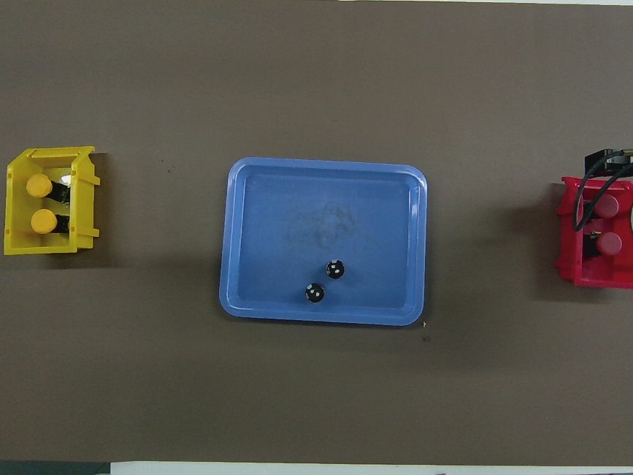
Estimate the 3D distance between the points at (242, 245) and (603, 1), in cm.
77.7
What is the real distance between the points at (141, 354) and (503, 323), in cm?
60.7
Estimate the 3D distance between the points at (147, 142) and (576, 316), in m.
0.790
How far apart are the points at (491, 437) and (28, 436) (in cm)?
75.1
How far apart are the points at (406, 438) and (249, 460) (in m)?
0.258
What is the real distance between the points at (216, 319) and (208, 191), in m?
0.219
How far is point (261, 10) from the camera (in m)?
0.890
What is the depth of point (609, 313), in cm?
84.1
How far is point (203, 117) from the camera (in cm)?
88.0
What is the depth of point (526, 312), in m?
0.840
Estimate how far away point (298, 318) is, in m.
0.815
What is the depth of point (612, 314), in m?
0.840
